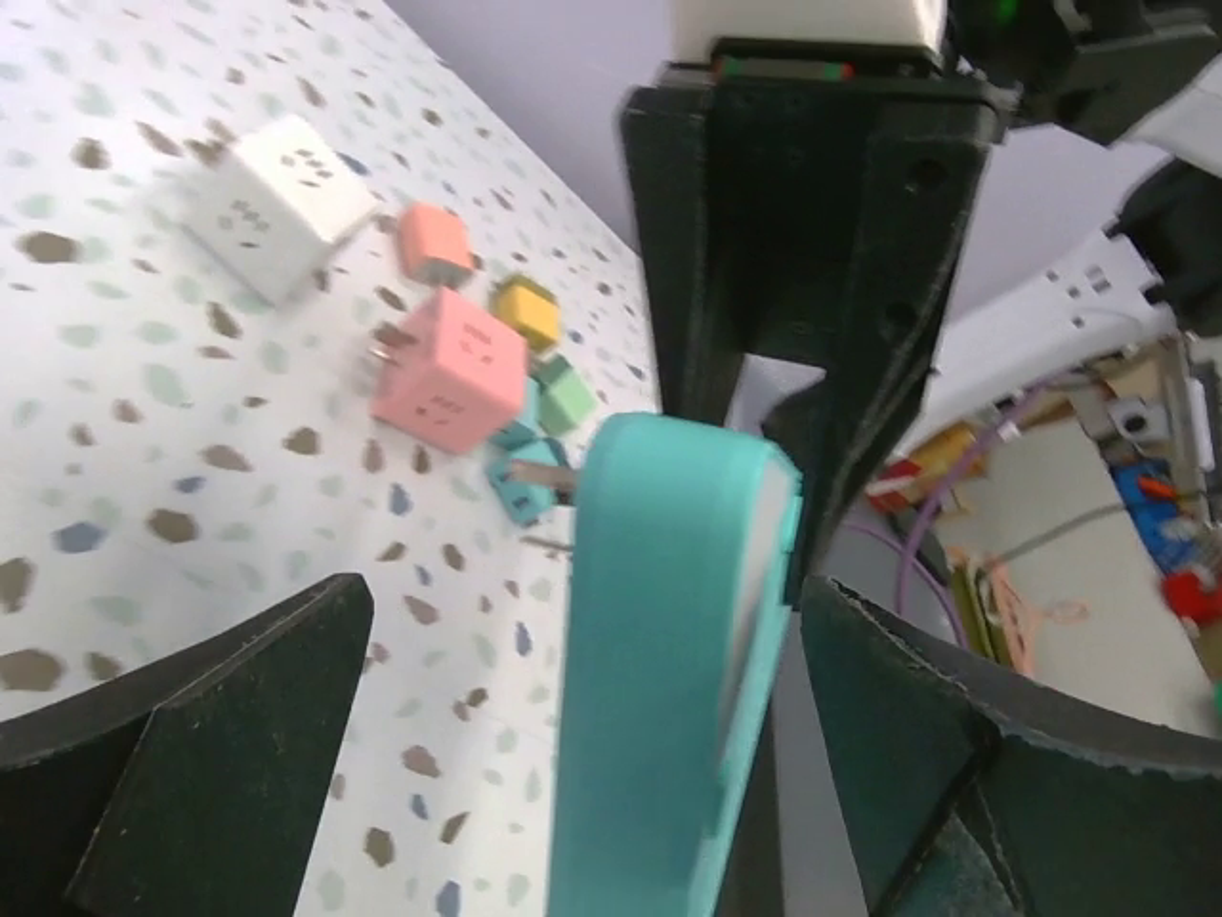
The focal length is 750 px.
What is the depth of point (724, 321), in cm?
20.5
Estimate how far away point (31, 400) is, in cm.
27.8
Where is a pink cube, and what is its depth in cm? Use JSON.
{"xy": [451, 386], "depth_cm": 38.4}
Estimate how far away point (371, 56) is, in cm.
54.8
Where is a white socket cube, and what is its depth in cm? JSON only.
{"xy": [281, 201], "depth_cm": 34.1}
